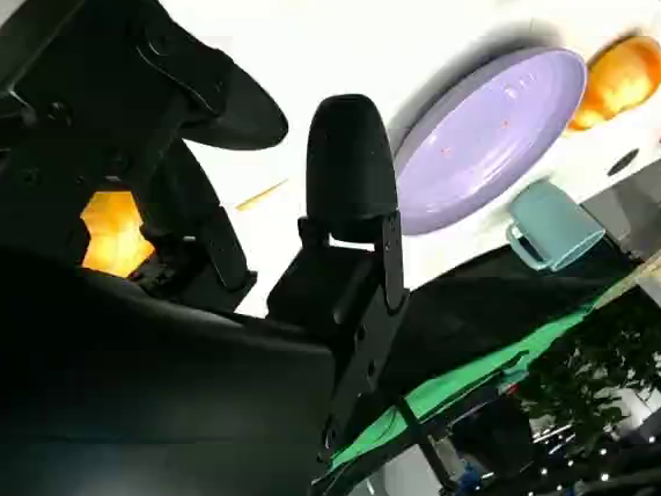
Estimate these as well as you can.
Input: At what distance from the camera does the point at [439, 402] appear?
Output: 40.9 inches
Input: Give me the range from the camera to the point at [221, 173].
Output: 10.4 inches
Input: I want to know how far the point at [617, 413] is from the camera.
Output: 144.7 inches
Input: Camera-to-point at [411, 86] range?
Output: 11.3 inches
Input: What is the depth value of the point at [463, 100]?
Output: 11.2 inches
